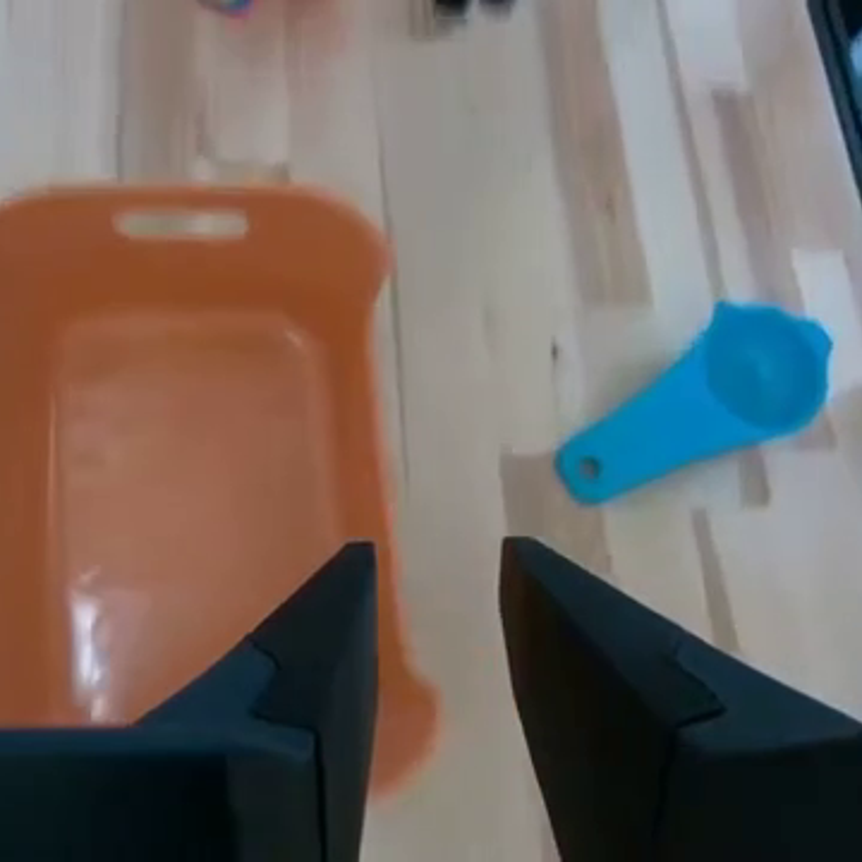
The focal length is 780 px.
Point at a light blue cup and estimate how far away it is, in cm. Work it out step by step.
Location: (738, 393)
Opposite edges: (581, 431), (829, 341)
Size in pixels = √((829 − 581)² + (431 − 341)²) = 264 px
True size ≈ 12.6 cm
Depth = focal length × true size / size in pixels = 780 × 12.6 / 264 = 37.2 cm
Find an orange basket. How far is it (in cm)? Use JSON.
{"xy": [164, 456], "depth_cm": 31.4}
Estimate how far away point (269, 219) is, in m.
0.288
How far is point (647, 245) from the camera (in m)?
0.401
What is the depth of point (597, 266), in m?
0.390
